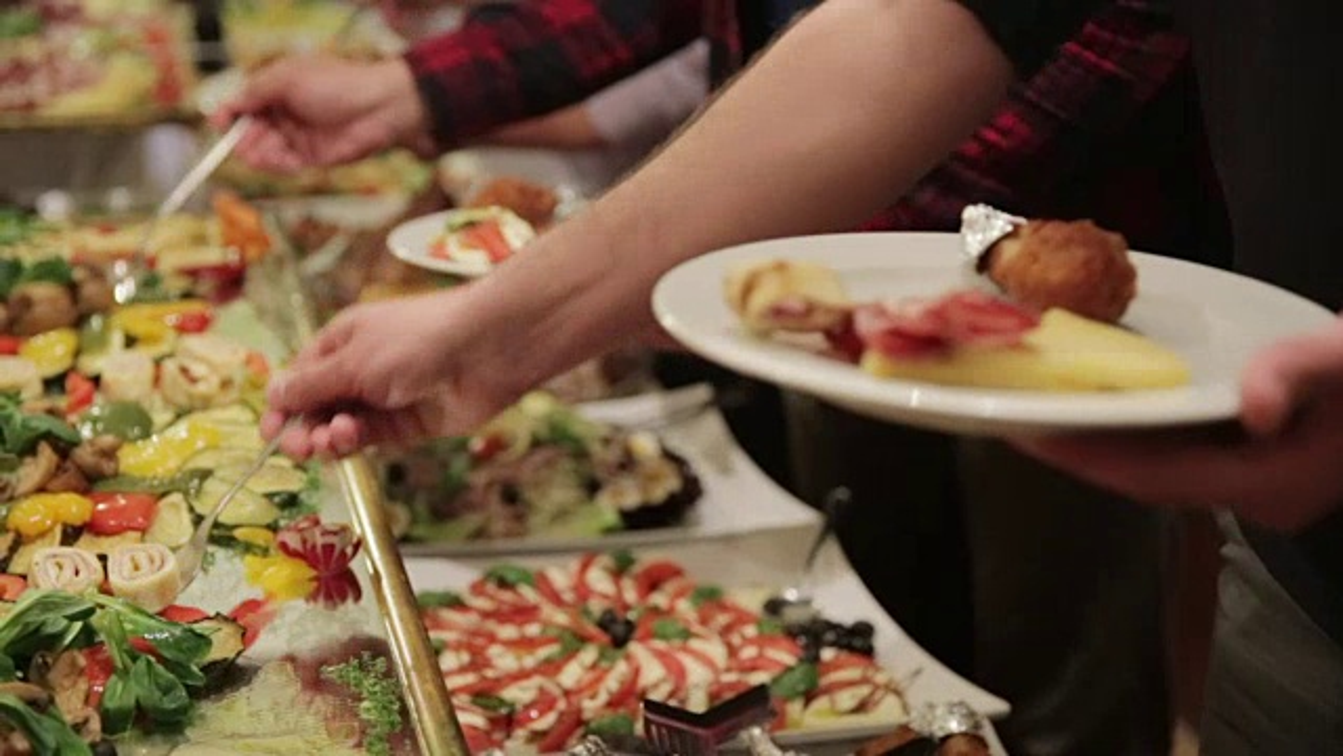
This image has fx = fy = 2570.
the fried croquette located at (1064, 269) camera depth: 1011 mm
